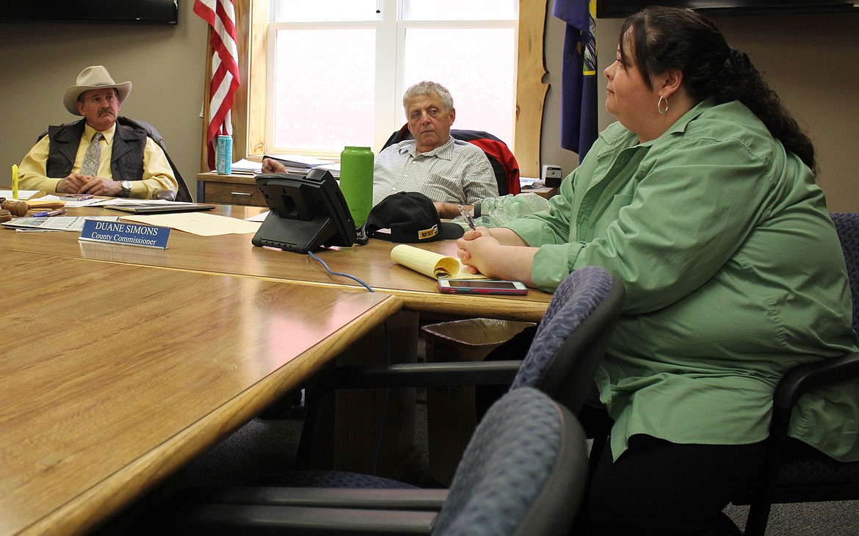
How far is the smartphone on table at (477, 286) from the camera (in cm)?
132.0
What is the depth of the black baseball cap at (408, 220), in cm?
187.3
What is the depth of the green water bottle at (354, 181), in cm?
190.0
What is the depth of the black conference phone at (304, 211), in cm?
167.5
